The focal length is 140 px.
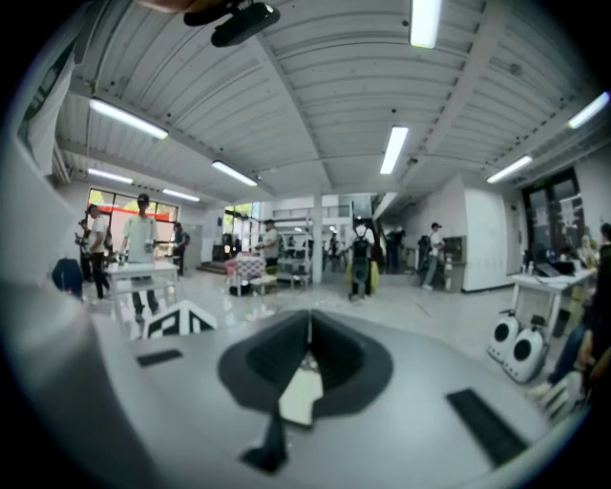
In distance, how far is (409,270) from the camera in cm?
386.8

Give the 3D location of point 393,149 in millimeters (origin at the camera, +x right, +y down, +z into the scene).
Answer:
(1188, -1295, 1655)

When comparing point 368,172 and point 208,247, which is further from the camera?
point 208,247

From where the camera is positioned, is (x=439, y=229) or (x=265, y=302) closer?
(x=265, y=302)

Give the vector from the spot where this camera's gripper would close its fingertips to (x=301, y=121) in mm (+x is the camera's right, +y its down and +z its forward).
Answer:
(-101, -1570, 1407)

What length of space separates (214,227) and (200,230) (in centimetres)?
67.2

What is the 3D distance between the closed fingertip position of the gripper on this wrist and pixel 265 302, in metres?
2.648

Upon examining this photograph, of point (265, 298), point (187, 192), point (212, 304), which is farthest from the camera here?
point (187, 192)

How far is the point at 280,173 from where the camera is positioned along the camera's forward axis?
3310 millimetres

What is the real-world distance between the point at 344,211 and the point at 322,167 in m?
3.472

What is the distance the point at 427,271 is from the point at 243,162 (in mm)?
5297

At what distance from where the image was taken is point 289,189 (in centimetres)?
433.3

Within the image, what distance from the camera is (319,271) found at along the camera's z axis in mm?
3985

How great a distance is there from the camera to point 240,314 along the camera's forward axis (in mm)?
1879

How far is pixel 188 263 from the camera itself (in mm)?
4541

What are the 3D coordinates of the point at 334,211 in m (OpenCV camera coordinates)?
(1.079, -1.277, 6.076)

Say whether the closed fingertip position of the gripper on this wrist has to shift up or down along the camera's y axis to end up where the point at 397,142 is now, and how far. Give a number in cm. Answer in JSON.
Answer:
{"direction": "up", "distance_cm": 135.4}

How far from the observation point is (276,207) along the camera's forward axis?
5749mm

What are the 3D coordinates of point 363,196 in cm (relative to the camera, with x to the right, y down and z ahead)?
(229.2, -191.9, 578.6)

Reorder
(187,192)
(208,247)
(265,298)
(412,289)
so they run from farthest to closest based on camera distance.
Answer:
1. (208,247)
2. (187,192)
3. (412,289)
4. (265,298)

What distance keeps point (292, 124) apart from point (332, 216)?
4.530 m

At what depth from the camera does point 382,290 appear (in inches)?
120.69

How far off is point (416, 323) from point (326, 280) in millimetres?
2635

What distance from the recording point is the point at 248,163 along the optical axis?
9.214 ft

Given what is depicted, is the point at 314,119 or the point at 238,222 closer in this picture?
the point at 314,119

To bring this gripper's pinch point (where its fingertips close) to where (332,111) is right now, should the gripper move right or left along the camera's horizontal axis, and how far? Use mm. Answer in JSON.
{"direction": "right", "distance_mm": 314}

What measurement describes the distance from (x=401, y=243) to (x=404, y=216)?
1.344 meters
